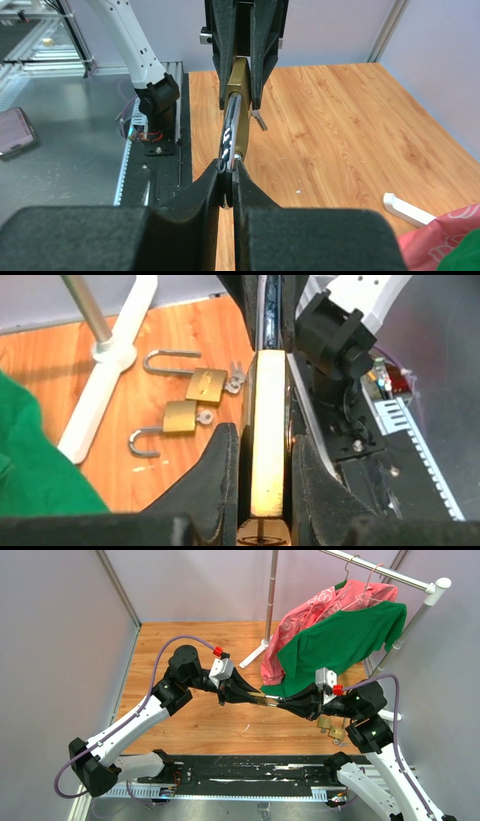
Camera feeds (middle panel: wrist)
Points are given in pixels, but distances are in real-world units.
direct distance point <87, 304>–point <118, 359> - 3.6 inches
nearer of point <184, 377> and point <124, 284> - Point <184, 377>
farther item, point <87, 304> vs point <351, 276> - Point <87, 304>
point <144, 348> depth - 26.8 inches
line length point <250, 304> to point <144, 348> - 20.6 inches
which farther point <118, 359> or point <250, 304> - Point <118, 359>
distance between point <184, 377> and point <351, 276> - 10.8 inches
